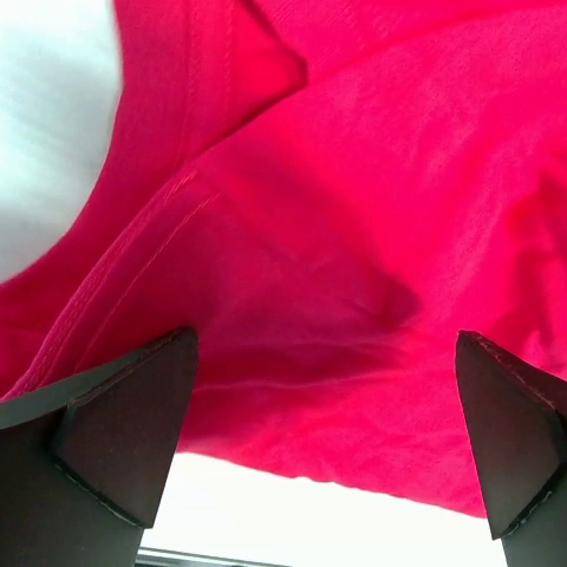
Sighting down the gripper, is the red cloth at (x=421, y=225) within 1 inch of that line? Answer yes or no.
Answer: No.
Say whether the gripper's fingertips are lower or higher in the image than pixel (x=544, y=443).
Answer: Higher.
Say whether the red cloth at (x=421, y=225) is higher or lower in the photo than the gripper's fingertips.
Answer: Higher.
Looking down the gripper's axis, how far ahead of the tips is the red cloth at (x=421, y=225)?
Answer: Approximately 1.3 inches.
